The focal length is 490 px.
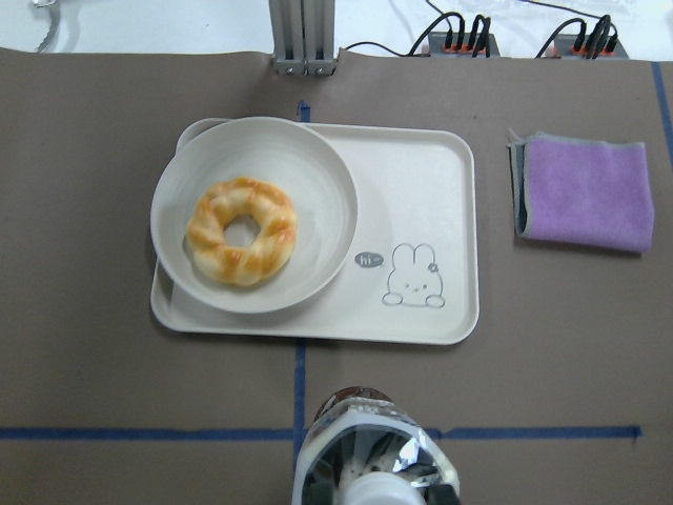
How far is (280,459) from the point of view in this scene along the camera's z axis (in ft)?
1.393

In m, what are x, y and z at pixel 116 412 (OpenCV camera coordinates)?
(-0.197, 0.144, 0.433)

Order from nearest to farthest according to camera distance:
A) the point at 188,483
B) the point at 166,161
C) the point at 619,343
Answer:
the point at 188,483 → the point at 619,343 → the point at 166,161

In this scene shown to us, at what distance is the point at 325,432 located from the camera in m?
0.210

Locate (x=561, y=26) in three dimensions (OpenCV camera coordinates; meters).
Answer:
(0.306, -0.308, 0.666)

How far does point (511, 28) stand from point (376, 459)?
69.4 cm

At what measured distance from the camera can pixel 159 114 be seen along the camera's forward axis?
1.728ft

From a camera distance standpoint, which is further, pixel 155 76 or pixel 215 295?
pixel 155 76

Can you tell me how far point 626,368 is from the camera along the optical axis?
45.4 cm

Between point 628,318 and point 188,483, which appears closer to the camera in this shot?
point 188,483

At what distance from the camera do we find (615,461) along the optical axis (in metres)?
0.429

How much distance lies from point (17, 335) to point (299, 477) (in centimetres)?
38.3

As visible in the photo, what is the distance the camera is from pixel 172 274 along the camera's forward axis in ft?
1.452

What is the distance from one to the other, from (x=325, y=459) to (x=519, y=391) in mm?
311

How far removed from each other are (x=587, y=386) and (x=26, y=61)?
67.8cm

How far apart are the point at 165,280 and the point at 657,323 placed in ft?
1.559

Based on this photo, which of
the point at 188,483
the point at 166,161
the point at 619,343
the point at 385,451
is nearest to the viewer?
the point at 385,451

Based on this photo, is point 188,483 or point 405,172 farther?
point 405,172

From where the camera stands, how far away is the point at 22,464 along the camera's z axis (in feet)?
1.373

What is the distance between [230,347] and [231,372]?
23 millimetres

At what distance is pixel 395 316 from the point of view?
463 mm

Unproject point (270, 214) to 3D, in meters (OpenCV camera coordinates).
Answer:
(-0.063, -0.035, 0.459)

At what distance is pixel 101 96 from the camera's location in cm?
53.2
